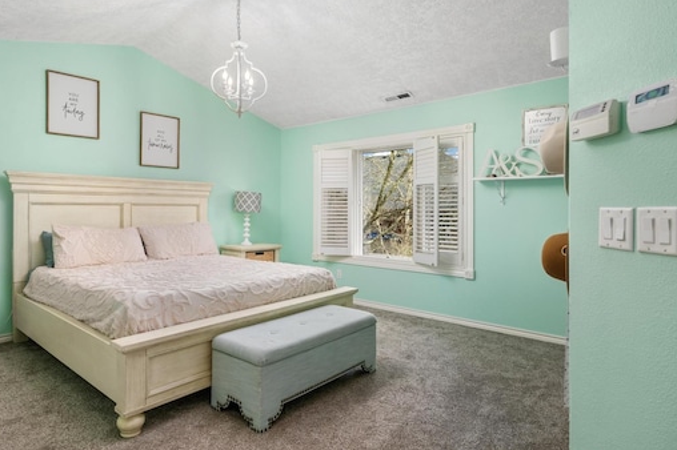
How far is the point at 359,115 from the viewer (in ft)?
16.2

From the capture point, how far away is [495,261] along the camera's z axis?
4.06 m

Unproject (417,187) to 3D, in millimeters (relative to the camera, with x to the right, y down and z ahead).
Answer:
(815, -400, 4464)

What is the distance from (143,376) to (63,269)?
5.50 ft

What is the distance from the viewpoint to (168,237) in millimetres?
4013

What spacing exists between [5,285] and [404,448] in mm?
3461

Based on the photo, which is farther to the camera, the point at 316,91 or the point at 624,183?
the point at 316,91

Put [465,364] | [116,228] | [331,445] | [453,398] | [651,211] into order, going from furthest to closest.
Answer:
1. [116,228]
2. [465,364]
3. [453,398]
4. [331,445]
5. [651,211]

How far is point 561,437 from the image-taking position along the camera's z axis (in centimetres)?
220

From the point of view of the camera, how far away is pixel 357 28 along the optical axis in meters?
3.41

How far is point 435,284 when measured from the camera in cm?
443

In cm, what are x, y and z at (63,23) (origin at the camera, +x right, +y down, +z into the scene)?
(-224, -164, 321)

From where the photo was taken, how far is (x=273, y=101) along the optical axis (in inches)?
196

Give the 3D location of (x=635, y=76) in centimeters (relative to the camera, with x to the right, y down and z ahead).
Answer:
(79, -40, 119)

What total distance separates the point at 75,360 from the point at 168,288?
0.70 m

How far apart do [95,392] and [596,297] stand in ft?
8.71

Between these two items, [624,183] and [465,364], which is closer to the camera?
[624,183]

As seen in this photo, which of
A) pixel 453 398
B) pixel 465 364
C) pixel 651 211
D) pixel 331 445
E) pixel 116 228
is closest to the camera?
pixel 651 211

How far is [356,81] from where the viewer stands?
425cm

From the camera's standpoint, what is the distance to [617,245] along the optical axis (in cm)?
124

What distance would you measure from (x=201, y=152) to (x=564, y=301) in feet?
13.0

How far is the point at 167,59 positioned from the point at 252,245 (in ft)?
7.42

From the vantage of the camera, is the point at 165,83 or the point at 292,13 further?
the point at 165,83
